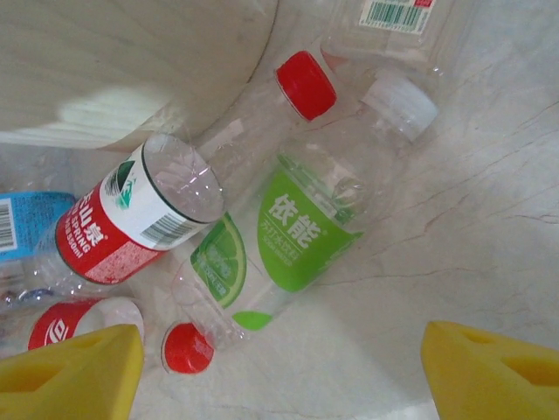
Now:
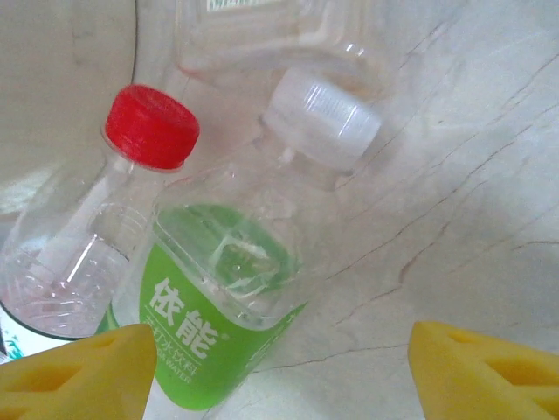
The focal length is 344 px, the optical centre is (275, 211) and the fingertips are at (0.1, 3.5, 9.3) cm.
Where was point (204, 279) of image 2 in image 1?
[316, 194]
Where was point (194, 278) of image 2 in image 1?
[308, 193]
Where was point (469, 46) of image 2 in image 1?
[505, 84]
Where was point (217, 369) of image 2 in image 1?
[311, 258]
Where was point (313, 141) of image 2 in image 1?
[397, 116]
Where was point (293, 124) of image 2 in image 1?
[387, 104]
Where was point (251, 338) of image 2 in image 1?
[338, 237]
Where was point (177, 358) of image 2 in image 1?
[285, 248]
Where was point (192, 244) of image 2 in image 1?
[312, 169]
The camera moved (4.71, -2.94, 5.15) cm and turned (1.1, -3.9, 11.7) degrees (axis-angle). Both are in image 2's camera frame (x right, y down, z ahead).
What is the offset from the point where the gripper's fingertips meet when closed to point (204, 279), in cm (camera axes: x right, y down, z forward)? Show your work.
Same point in image 1: (316, 194)
Lens distortion: small
With the camera's turn undone = (316, 194) rotated by (-1.1, 3.9, -11.7) degrees = (336, 190)
Parallax in x = 336 - 204 = 132 px
Pixels from centre = 336 - 275 = 61 px
Depth = (focal length × move right - pixels from centre × move ahead) / parallax = (344 × 4.71 - 61 × 5.15) / 132 = (1620.24 - 314.15) / 132 = 1306.09 / 132 = 9.9 cm
Right of the camera = (x - centre x) × depth / focal length = (204 - 275) × 9.9 / 344 = -2.0 cm
Down from the camera = (y - centre y) × depth / focal length = (279 - 211) × 9.9 / 344 = 2.0 cm
Offset = (right, down, depth) - fingertips = (-2.0, 2.0, 9.9) - (0.1, 3.5, 9.3) = (-2.1, -1.5, 0.6) cm
Is that point where the fingertips would close? maybe
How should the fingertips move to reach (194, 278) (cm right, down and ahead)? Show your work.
Same point in image 1: (308, 193)
Lens distortion: small
With the camera's turn undone = (308, 193) rotated by (-1.1, 3.9, -11.7) degrees = (328, 191)
Parallax in x = 328 - 194 = 134 px
Pixels from centre = 328 - 275 = 53 px
Depth = (focal length × move right - pixels from centre × move ahead) / parallax = (344 × 4.71 - 53 × 5.15) / 134 = (1620.24 - 272.95) / 134 = 1347.29 / 134 = 10.1 cm
Right of the camera = (x - centre x) × depth / focal length = (194 - 275) × 10.1 / 344 = -2.4 cm
Down from the camera = (y - centre y) × depth / focal length = (278 - 211) × 10.1 / 344 = 2.0 cm
Offset = (right, down, depth) - fingertips = (-2.4, 2.0, 10.1) - (0.1, 3.5, 9.3) = (-2.5, -1.5, 0.8) cm
Is that point where the fingertips would close? maybe
